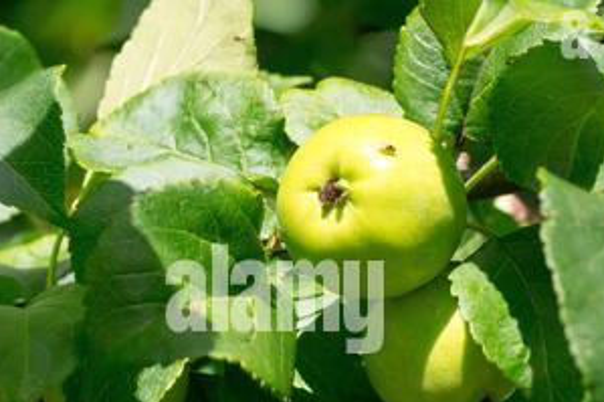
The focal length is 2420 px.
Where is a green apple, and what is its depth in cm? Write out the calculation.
Position in the image: (374, 198)
Endpoints: (287, 170), (463, 229)
Apparent span = sqrt((463 - 287)^2 + (229 - 170)^2) = 186 px
Physical span ≈ 5.2 cm
Depth = focal length * physical span / apparent span = 2420 * 5.2 / 186 = 67.7 cm
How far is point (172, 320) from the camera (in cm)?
67.1
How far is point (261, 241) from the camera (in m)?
0.717
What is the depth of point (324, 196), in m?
0.680
